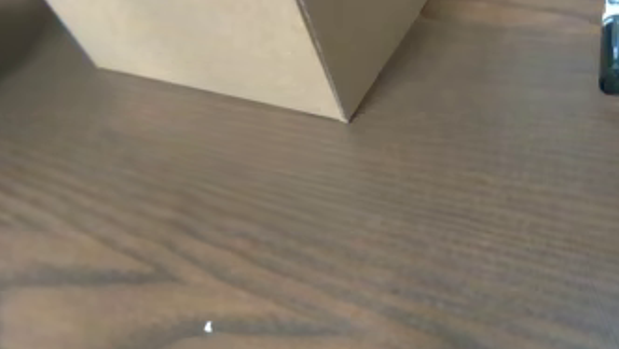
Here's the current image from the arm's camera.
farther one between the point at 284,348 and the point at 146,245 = The point at 146,245
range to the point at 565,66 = 279 millimeters
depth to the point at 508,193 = 245 millimeters
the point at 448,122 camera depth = 280 millimeters
